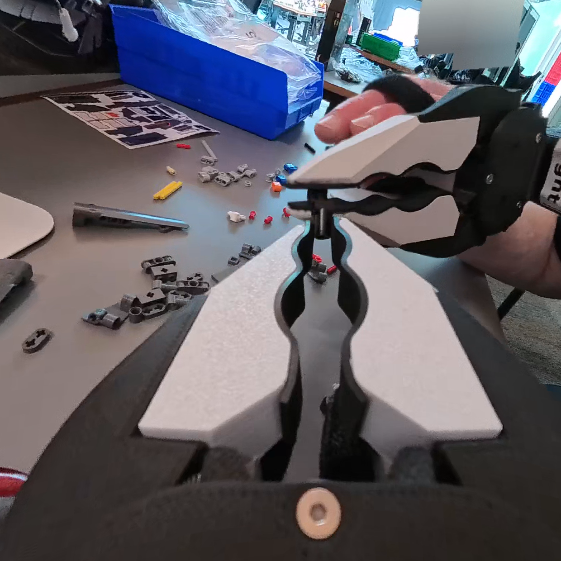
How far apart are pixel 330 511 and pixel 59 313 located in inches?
9.34

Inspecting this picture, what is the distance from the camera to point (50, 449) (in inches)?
2.65

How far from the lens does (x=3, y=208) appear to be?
300mm

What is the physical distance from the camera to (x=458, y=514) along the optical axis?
0.048 meters

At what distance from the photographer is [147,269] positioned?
0.282 meters

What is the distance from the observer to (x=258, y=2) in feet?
9.842

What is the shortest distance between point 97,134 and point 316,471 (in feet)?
1.406

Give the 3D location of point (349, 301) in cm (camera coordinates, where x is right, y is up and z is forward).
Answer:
(2.1, -0.6, 10.3)

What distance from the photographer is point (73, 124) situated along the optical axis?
44.4cm

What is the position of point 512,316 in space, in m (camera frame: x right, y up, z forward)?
(1.186, -0.180, 1.728)

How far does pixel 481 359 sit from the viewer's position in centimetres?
7.3

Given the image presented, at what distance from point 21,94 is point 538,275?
64.7cm

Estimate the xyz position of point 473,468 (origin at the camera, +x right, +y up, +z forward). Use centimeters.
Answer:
(3.1, -3.0, 5.6)

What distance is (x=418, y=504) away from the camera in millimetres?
50

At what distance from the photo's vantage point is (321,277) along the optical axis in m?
0.316
